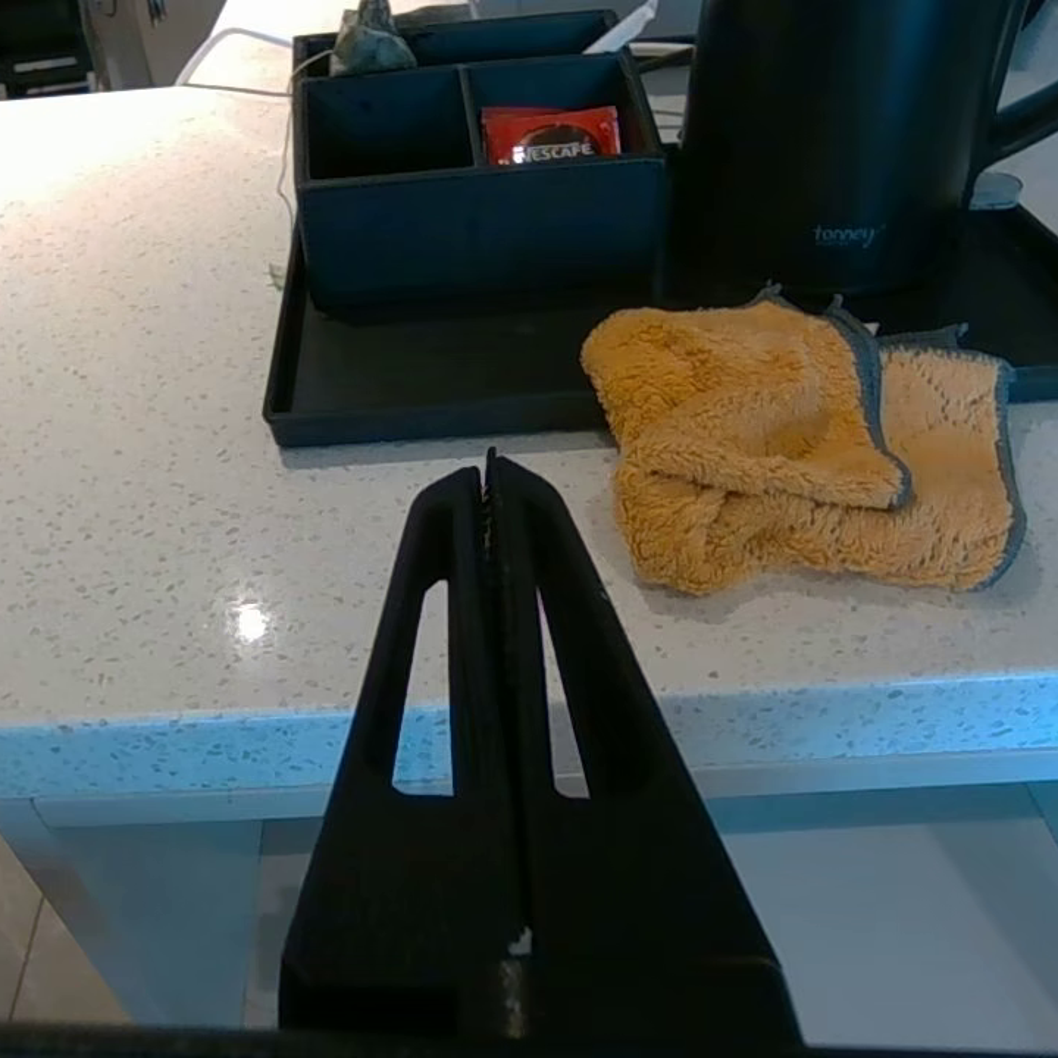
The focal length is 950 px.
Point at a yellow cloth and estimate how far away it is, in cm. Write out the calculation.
Pixel: (794, 441)
Opposite edges: (616, 446), (1007, 437)
Size in the image = sqrt((1007 - 616)^2 + (446 - 437)^2) = 391 px
Actual size: about 13.5 cm
Distance from the camera = focal length * actual size / size in the image = 950 * 13.5 / 391 = 32.8 cm
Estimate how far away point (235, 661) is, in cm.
27.8
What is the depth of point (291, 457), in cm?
34.0
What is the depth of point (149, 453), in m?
0.346
